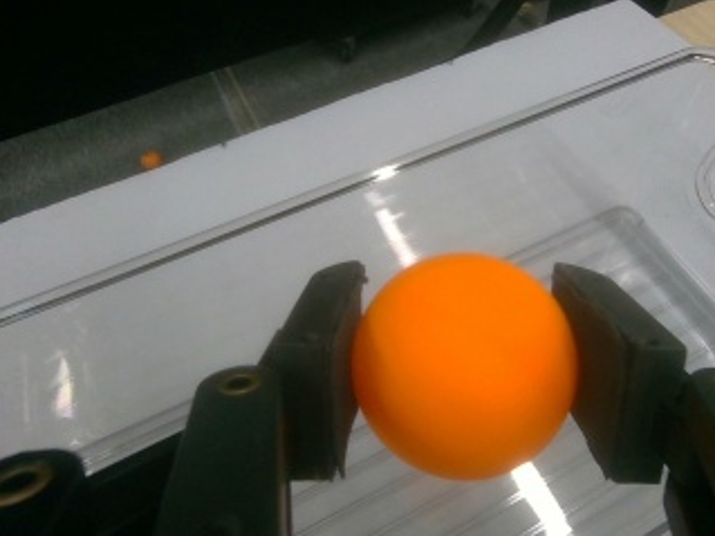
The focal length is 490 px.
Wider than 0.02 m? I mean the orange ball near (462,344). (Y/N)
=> Y.
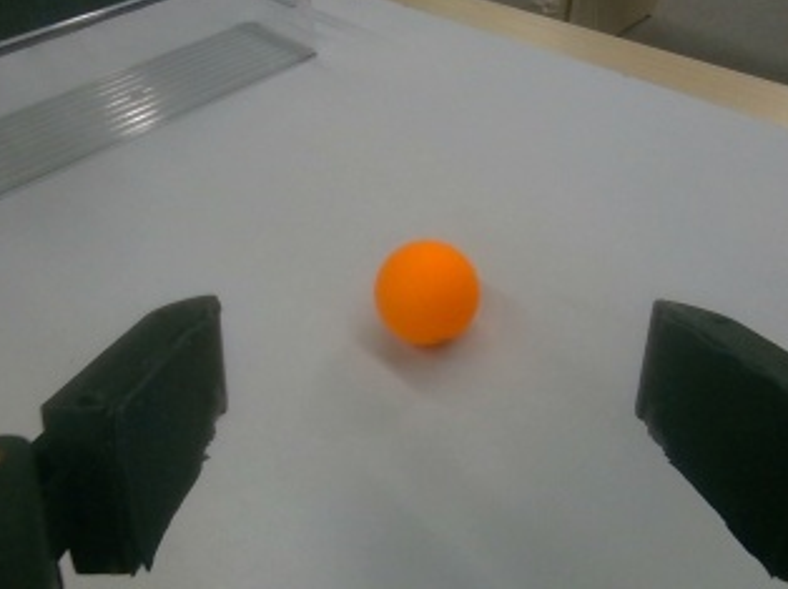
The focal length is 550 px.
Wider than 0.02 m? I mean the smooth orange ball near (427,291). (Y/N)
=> Y.
